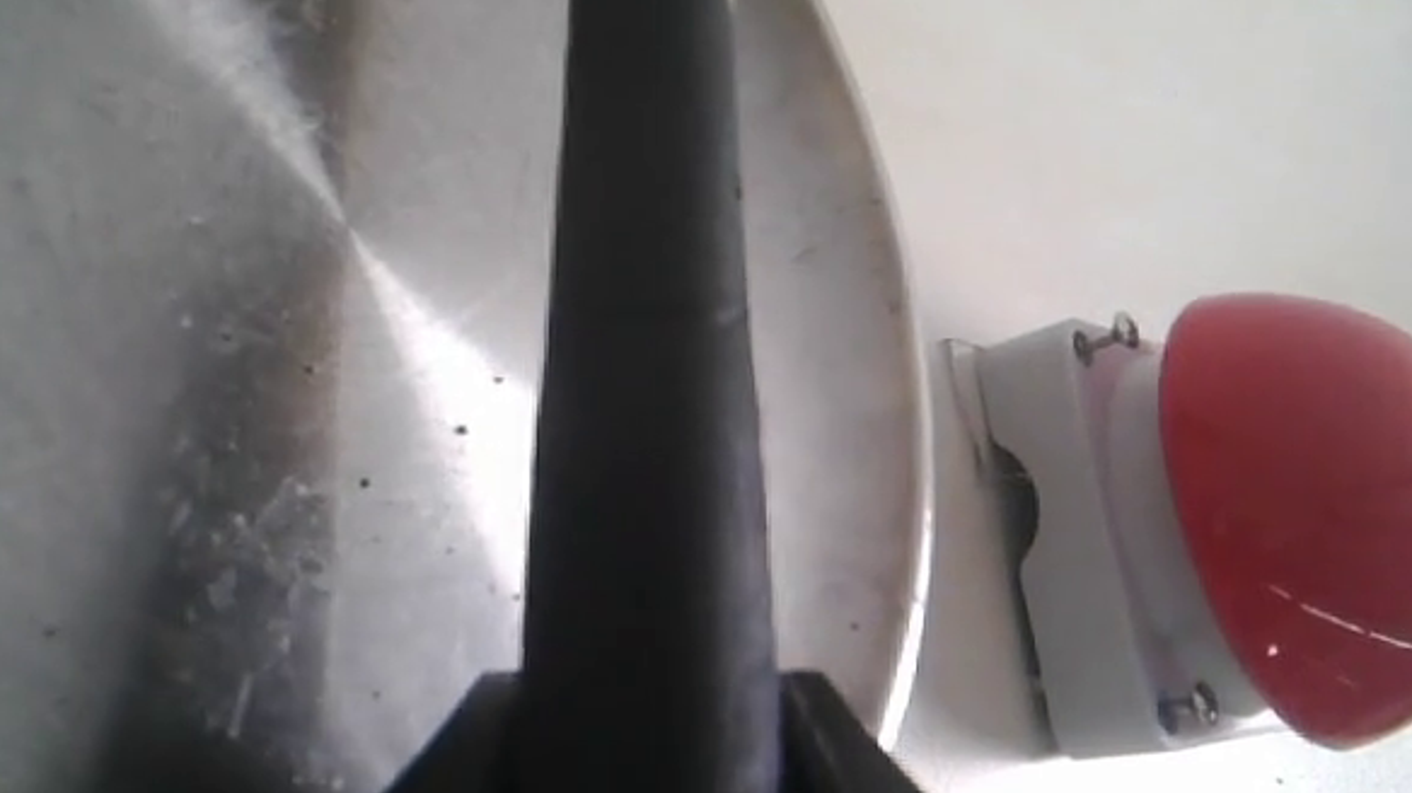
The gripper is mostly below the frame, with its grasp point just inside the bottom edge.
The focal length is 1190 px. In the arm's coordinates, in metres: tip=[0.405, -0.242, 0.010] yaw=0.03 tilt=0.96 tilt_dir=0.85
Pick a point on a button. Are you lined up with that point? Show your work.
Button: pixel (1297, 518)
Where the gripper would land, going straight down: (465, 761)
Offset right in the picture ≈ 0.133 m
Offset up in the picture ≈ 0.042 m
Picture right, in the arm's axes = (cos(yaw), sin(yaw)) = (cos(0.03), sin(0.03)) = (1.000, 0.030)
Picture up, in the arm's axes = (-sin(yaw), cos(yaw)) = (-0.030, 1.000)
Move = offset right * picture right + offset up * picture up = 0.133 * (1.000, 0.030) + 0.042 * (-0.030, 1.000) = (0.132, 0.046) m
Target = tip + move = (0.405, -0.242) + (0.132, 0.046) = (0.537, -0.196) m
Length of the move = sqrt(0.132^2 + 0.046^2) = 0.140 m
Lined up (within 0.02 m)? 0.140 >= 0.02, so no
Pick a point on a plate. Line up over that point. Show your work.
Plate: pixel (151, 397)
Where the gripper would land, going straight down: (465, 761)
Offset right in the picture ≈ -0.041 m
Offset up in the picture ≈ 0.037 m
Picture right, in the arm's axes = (cos(yaw), sin(yaw)) = (cos(0.03), sin(0.03)) = (1.000, 0.030)
Picture up, in the arm's axes = (-sin(yaw), cos(yaw)) = (-0.030, 1.000)
Move = offset right * picture right + offset up * picture up = -0.041 * (1.000, 0.030) + 0.037 * (-0.030, 1.000) = (-0.042, 0.036) m
Target = tip + move = (0.405, -0.242) + (-0.042, 0.036) = (0.363, -0.206) m
Length of the move = sqrt((-0.042)^2 + 0.036^2) = 0.055 m
Lined up already (within 0.02 m)? 0.055 >= 0.02, so no
